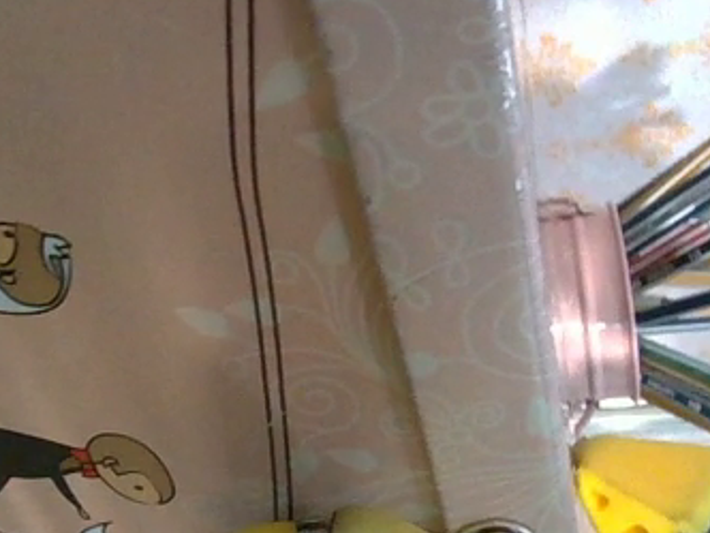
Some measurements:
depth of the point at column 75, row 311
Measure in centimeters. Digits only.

8.6

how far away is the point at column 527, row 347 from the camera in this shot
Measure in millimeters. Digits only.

78

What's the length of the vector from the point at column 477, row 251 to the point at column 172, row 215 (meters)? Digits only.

0.028

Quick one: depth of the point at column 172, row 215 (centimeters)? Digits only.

7.7

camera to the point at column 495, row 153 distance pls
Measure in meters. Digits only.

0.067

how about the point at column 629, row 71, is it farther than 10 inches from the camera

yes

